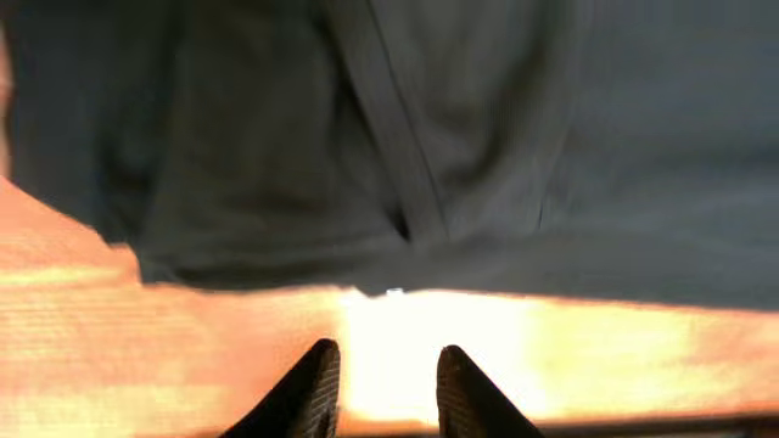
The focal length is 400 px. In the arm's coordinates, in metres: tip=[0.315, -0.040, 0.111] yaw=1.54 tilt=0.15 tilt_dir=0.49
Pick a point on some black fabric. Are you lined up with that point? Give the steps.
Black fabric: pixel (506, 146)
Spot straight below the gripper: (372, 153)
Error right in the image ≈ 0.067 m
Error up in the image ≈ 0.003 m
Image right, in the arm's axes = (cos(yaw), sin(yaw)) = (cos(1.54), sin(1.54)) = (0.031, 1.000)
Image up, in the arm's axes = (-sin(yaw), cos(yaw)) = (-1.000, 0.031)
Move = error right × image right + error up × image up = 0.067 × (0.031, 1.000) + 0.003 × (-1.000, 0.031) = (-0.001, 0.067) m
Goal = tip + move = (0.315, -0.040) + (-0.001, 0.067) = (0.314, 0.027) m
Length of the move = √((-0.001)² + 0.067²) = 0.067 m
Lined up (within 0.02 m)? 0.067 ≥ 0.02, so no
